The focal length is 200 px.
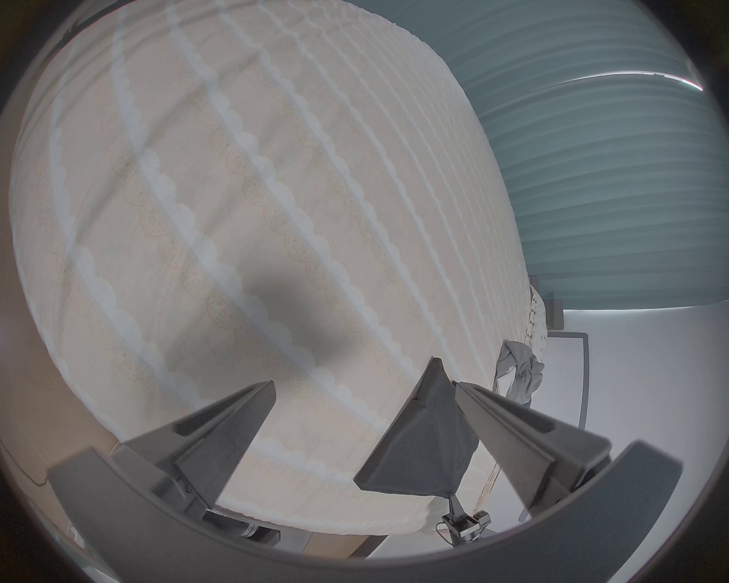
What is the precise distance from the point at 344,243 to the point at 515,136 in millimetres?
1510

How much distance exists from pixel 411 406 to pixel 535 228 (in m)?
1.617

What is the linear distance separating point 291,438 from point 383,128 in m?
0.383

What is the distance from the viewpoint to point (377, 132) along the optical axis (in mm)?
221

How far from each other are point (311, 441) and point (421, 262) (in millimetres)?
248

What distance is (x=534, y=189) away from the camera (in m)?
0.974

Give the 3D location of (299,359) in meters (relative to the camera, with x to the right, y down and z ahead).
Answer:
(-0.053, 0.056, 0.153)

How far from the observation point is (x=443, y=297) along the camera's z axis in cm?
30.0

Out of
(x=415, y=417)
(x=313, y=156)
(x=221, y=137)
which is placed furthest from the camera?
(x=415, y=417)

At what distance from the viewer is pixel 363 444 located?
19.0 centimetres

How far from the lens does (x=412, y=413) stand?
0.223 meters

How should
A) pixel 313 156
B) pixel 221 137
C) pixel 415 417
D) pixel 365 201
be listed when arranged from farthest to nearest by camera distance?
pixel 415 417 → pixel 365 201 → pixel 313 156 → pixel 221 137

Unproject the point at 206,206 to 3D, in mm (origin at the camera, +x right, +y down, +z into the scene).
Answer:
(-111, -61, 111)

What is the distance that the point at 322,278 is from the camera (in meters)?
0.171

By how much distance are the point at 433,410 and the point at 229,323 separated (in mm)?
274

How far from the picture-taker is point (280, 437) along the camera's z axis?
135 millimetres

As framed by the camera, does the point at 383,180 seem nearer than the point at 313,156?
No

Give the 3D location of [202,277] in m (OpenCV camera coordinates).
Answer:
(-0.109, -0.009, 0.110)

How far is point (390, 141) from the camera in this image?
0.778ft

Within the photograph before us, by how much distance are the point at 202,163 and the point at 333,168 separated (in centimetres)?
11.9

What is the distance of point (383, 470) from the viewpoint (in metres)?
0.193

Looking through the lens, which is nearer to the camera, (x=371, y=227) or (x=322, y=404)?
(x=322, y=404)

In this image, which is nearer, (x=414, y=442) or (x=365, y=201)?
(x=365, y=201)
